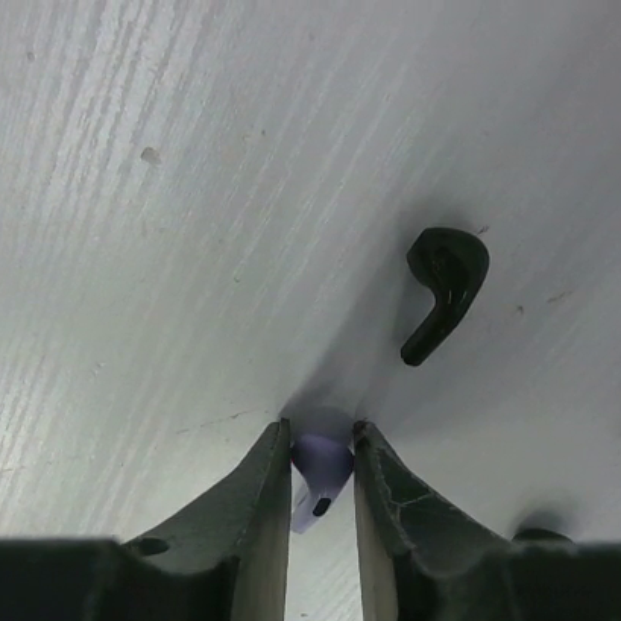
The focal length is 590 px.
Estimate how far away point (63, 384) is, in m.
0.146
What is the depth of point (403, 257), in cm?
12.7
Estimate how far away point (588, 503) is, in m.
0.159
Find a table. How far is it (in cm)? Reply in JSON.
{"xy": [73, 228], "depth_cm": 12.6}
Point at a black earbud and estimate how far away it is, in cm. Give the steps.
Position in the image: (442, 289)
Endpoints: (443, 343), (450, 227)
Size in the image = sqrt((450 - 443)^2 + (343 - 227)^2) = 116 px
True size ≈ 2.4 cm
Depth = focal length * true size / size in the image = 590 * 2.4 / 116 = 12.2 cm
